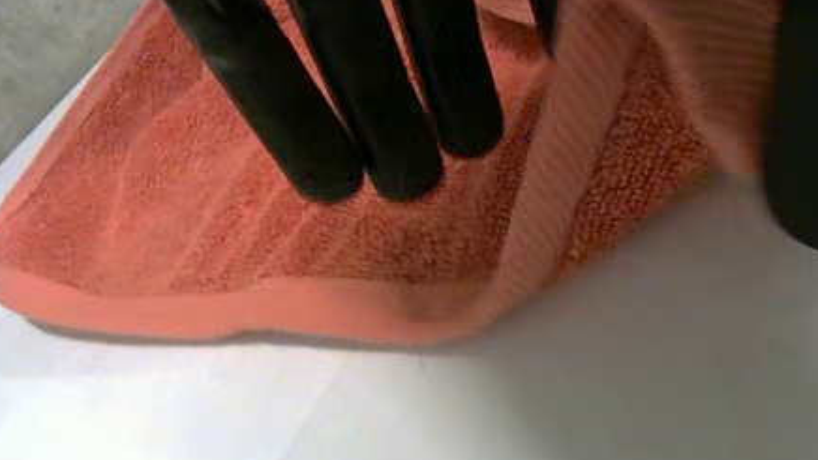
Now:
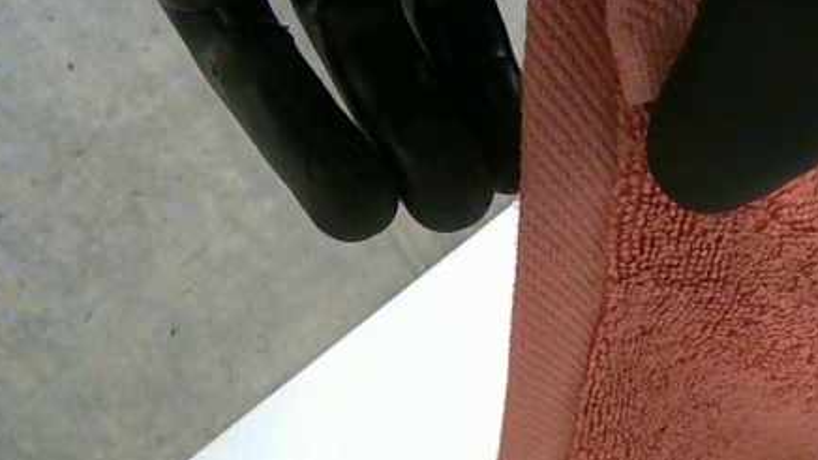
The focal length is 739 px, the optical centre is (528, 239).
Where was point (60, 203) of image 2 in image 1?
out of view
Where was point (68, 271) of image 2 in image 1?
out of view
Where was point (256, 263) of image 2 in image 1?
out of view
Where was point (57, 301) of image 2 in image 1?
out of view
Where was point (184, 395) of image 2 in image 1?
out of view
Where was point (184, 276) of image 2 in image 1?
out of view
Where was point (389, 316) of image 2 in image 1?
out of view
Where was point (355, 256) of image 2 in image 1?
out of view
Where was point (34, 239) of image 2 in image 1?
out of view
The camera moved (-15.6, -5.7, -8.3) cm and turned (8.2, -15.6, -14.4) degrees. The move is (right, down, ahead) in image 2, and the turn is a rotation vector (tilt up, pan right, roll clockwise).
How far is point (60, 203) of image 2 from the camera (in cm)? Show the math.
Same point in image 1: out of view, so can't triangulate
Depth ≈ 57.5 cm
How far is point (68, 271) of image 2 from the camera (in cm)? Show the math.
Same point in image 1: out of view, so can't triangulate
Depth ≈ 58.5 cm
